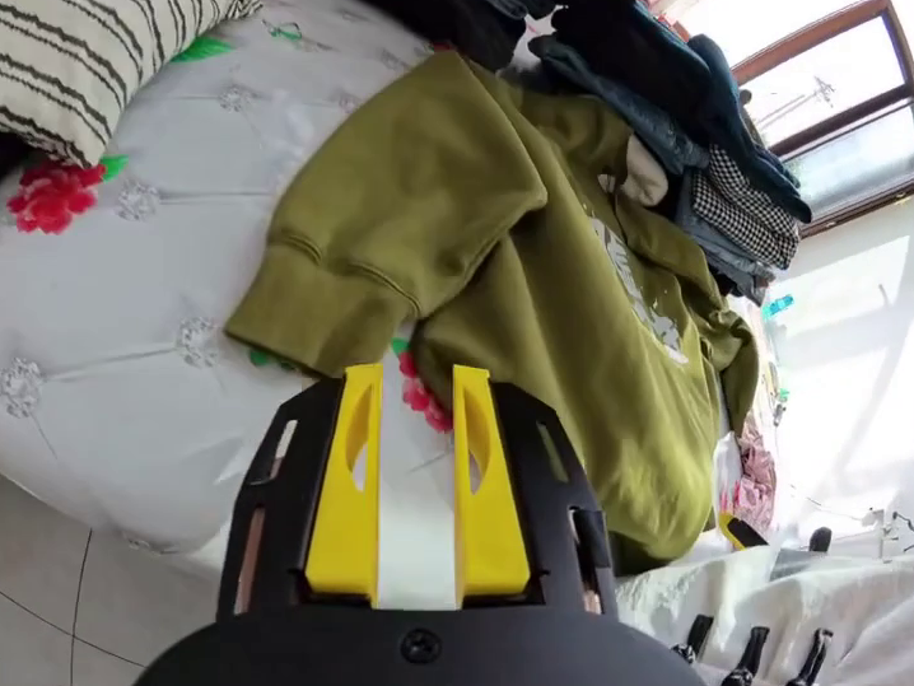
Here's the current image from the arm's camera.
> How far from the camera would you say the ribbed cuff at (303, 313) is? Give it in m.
0.190 m.
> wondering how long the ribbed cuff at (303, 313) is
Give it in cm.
8.5 cm.
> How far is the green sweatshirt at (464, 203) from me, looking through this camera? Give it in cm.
26.6 cm.
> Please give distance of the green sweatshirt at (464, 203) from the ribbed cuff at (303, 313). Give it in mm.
160 mm.
